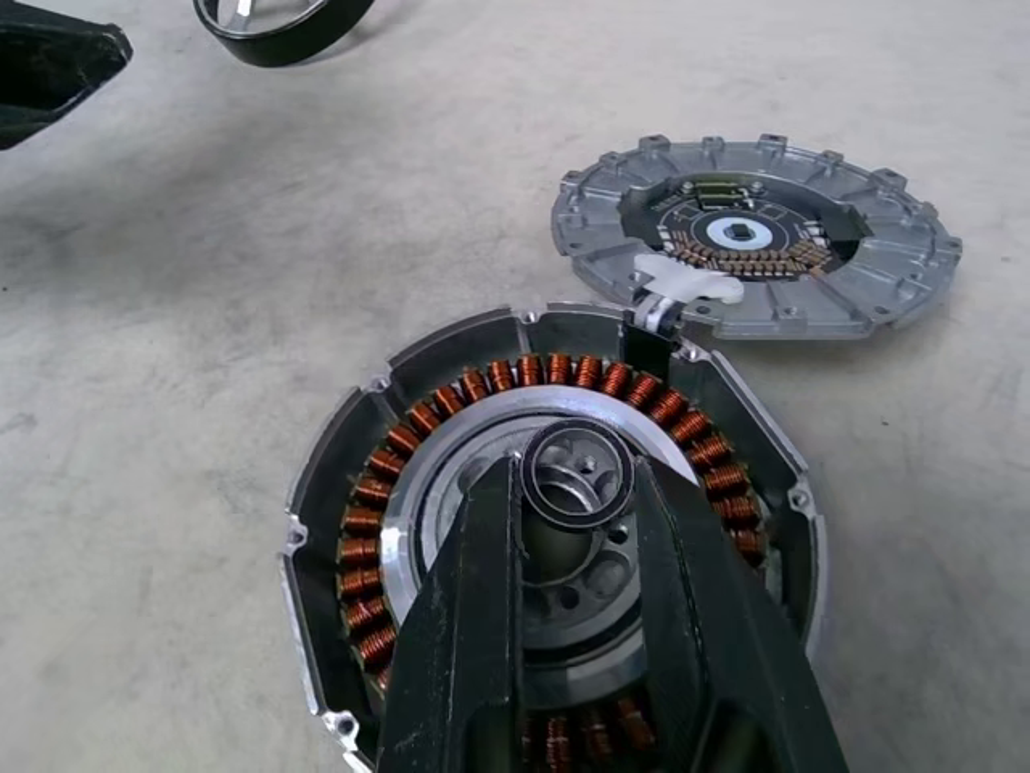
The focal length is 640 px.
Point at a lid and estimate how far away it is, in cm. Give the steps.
Location: (757, 242)
Endpoints: (554, 236), (950, 236)
Size in the image = 950 − 554 = 396 px
True size ≈ 9.0 cm
Distance = focal length × true size / size in the image = 640 × 9.0 / 396 = 14.5 cm
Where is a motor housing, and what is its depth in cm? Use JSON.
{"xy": [549, 549], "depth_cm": 9.7}
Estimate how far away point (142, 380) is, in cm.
17.3
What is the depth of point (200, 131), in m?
0.242
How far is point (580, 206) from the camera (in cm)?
16.3
